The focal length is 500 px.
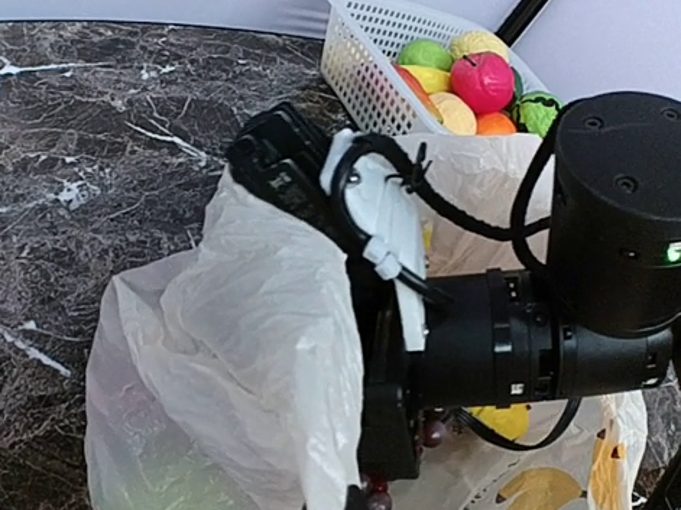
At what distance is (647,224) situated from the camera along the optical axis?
10.7 cm

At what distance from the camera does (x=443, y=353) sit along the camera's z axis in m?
0.178

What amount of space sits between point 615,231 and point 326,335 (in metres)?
0.078

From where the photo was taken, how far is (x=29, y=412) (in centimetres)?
23.7

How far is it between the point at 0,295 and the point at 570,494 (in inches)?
13.96

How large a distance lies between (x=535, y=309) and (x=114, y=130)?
0.359 meters

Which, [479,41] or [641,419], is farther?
[479,41]

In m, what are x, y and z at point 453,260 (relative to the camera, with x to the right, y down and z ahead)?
(0.063, 0.003, 0.271)

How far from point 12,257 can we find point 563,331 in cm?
32.2

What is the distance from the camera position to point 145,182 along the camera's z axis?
14.54 inches

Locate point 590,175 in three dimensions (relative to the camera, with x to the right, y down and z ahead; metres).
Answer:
(0.065, -0.020, 0.117)

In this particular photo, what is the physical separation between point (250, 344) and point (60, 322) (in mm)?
223

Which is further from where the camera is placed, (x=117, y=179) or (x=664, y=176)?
(x=117, y=179)

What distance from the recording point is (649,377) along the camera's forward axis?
6.51 inches

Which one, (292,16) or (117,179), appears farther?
(292,16)

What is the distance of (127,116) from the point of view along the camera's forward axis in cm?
39.8

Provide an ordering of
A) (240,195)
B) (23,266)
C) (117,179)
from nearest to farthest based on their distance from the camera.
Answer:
1. (240,195)
2. (23,266)
3. (117,179)

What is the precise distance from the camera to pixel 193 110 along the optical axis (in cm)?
44.0

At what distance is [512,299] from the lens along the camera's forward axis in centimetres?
17.9

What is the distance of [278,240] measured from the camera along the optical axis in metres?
0.135

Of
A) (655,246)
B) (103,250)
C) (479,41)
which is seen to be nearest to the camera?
(655,246)

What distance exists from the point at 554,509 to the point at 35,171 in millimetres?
411

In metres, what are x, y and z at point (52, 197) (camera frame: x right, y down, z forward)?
(-0.211, -0.042, 0.321)
